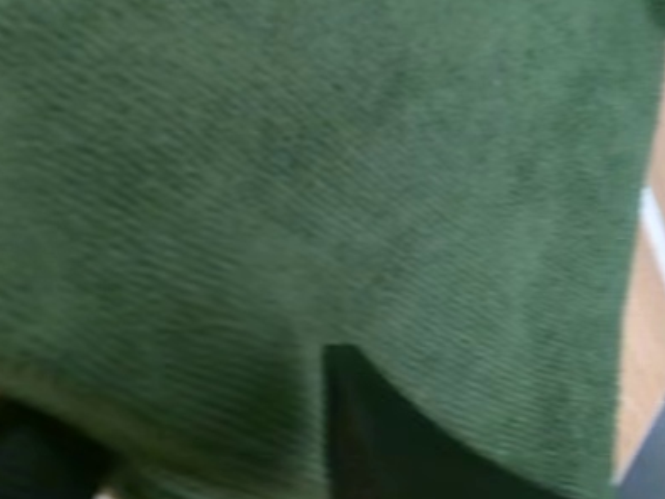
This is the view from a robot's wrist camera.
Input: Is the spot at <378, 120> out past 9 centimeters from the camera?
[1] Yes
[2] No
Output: 1
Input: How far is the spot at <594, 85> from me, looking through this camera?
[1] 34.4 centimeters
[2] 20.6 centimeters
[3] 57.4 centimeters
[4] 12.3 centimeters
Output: 2
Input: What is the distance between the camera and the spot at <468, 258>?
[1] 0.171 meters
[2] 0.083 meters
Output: 1
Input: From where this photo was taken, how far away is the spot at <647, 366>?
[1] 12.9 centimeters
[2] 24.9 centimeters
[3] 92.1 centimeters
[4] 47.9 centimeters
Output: 2
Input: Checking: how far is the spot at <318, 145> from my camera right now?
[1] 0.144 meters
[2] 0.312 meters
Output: 1
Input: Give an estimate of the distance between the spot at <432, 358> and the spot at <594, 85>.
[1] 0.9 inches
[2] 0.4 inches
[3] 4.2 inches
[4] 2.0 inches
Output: 3
